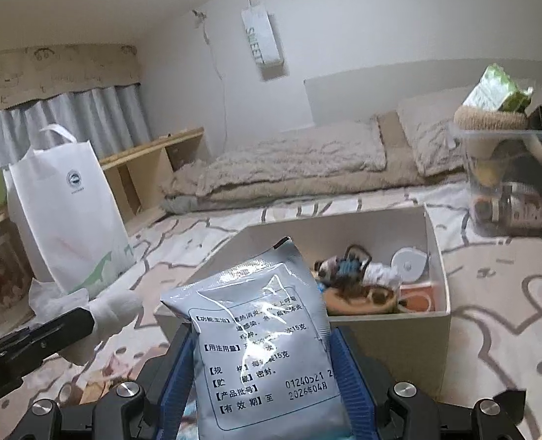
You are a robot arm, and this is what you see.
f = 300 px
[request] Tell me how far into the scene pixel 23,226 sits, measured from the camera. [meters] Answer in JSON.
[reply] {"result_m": 0.496}
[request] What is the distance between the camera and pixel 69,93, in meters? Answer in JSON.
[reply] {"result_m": 1.049}
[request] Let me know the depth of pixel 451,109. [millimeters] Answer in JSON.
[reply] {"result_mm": 859}
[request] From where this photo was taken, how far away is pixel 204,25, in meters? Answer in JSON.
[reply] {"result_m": 1.256}
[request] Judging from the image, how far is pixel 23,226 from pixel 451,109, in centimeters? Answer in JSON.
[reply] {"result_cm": 126.1}
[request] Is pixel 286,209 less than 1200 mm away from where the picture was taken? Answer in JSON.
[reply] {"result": true}
